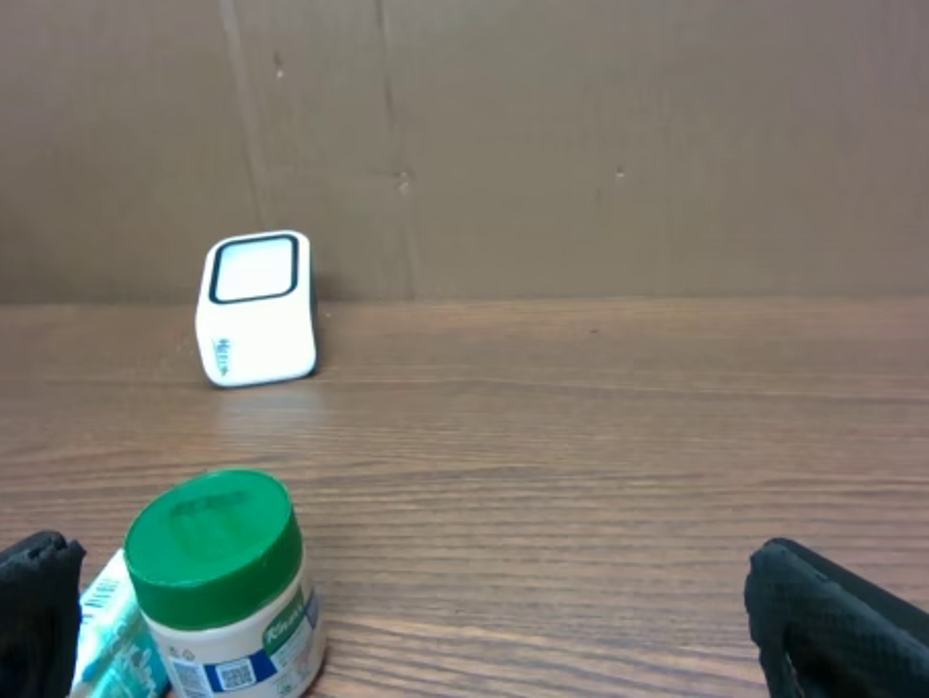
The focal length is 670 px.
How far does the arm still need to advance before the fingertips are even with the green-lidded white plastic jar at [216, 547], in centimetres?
About 12.1 centimetres.
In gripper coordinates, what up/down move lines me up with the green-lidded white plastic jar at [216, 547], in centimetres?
10.9 centimetres down.
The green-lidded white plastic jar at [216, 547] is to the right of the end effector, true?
Nope.
